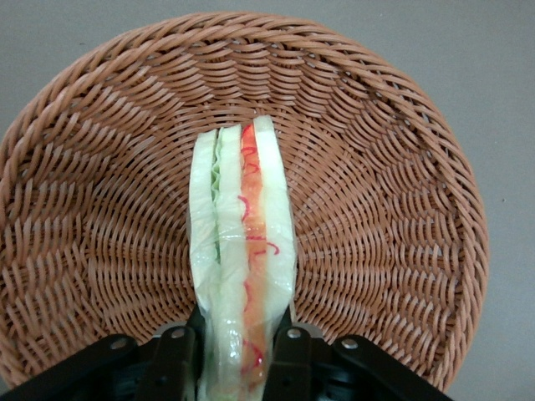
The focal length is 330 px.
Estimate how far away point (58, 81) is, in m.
0.16
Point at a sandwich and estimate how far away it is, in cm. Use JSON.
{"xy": [243, 251], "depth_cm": 13.9}
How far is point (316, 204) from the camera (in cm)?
22.1
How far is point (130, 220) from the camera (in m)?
0.22
